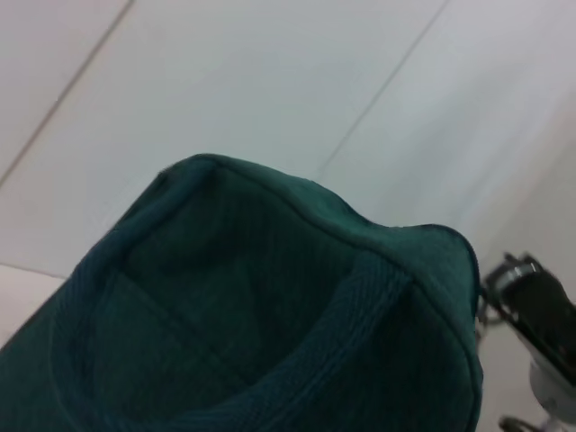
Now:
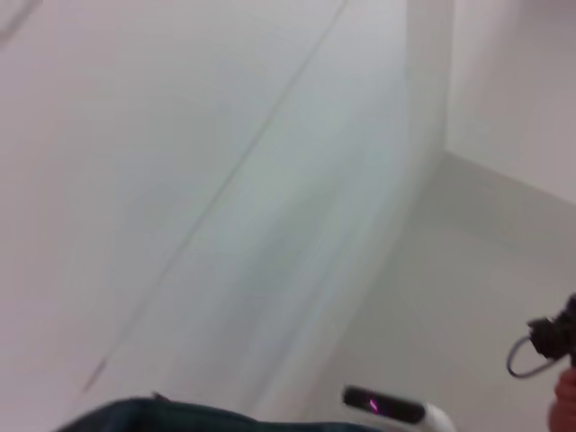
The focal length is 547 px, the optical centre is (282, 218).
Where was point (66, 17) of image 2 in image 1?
out of view
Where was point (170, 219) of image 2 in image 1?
[348, 87]
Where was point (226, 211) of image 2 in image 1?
[403, 83]
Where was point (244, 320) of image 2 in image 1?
[407, 204]
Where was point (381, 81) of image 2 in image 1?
out of view
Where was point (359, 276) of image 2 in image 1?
[531, 168]
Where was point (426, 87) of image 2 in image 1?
out of view
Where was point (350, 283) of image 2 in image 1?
[520, 176]
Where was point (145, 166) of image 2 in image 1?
[329, 26]
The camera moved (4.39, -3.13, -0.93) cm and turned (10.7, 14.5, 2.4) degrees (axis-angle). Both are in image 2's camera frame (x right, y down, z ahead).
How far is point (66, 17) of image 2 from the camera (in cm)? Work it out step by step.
Same point in image 1: out of view, so can't triangulate
Estimated depth ≈ 44.7 cm
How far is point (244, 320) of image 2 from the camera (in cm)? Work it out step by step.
Same point in image 1: (407, 204)
Lens distortion: small
Corrected for the turn = (407, 204) rotated by (-10.7, -14.5, -2.4) degrees = (268, 304)
Disparity in x = 268 - 244 = 24 px
Pixels from centre = 268 - 282 = -14 px
Depth = (focal length * move right - pixels from centre * move ahead) / disparity = (547 * 4.39 - (-14) * (-0.93)) / 24 = (2401.33 - 13.02) / 24 = 2388.31 / 24 = 99.5 cm
